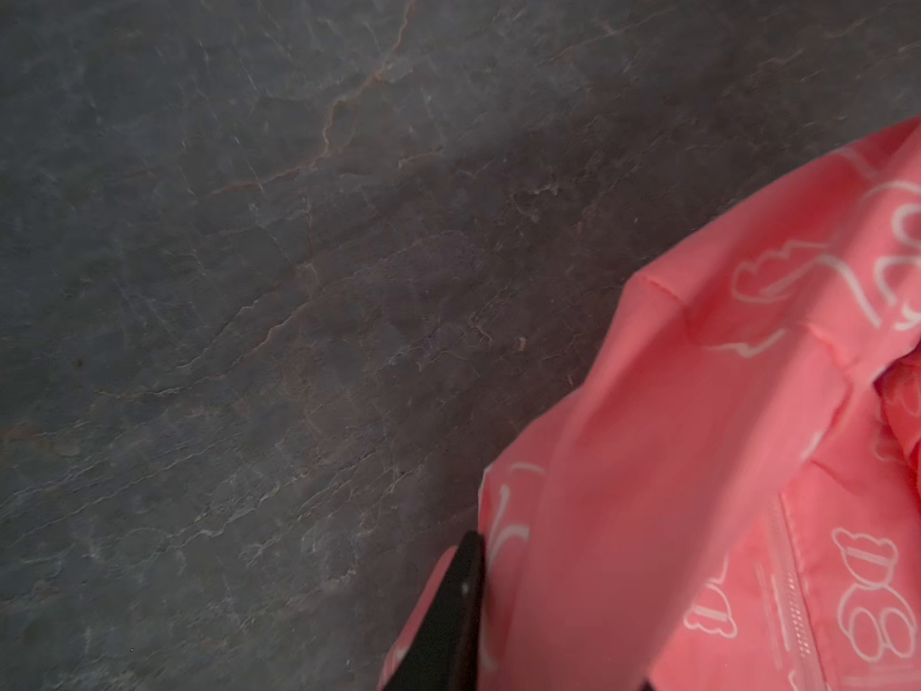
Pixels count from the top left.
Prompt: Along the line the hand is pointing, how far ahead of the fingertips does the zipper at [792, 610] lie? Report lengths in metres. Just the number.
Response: 0.056

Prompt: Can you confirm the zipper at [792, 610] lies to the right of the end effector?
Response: Yes.

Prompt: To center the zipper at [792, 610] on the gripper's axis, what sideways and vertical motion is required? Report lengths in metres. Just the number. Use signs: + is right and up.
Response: [0.145, -0.120]

